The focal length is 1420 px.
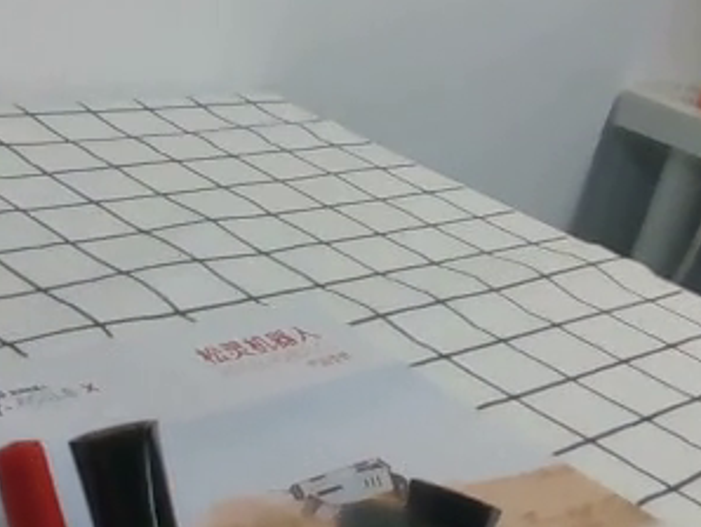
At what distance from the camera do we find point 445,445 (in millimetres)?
534

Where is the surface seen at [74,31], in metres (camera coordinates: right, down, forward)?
(-0.168, -0.141, 0.859)

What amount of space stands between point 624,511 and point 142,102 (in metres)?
0.492

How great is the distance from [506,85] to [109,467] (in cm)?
102.7

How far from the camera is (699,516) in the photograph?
1.875 ft

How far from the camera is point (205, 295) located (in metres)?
0.651

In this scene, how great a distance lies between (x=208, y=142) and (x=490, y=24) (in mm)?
390

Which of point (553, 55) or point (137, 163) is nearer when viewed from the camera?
point (137, 163)

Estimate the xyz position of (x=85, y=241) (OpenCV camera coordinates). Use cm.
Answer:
(-12.7, -1.1, 67.5)

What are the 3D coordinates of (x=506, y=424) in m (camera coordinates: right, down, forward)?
(0.065, 0.068, 0.604)

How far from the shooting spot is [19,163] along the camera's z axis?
2.474 feet

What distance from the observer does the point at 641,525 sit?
51.8 centimetres

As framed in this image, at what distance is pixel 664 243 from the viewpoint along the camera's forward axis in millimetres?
1432

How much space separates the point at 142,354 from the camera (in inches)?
21.13

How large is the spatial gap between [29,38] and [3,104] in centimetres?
4.2

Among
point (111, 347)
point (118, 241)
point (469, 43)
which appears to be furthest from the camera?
point (469, 43)

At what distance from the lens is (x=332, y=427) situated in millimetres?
523

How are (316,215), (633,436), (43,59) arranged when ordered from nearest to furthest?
1. (633,436)
2. (316,215)
3. (43,59)

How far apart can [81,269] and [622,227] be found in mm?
940

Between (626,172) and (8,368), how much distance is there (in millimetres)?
1045

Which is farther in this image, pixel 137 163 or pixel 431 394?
pixel 137 163

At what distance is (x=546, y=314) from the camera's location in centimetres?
73.8
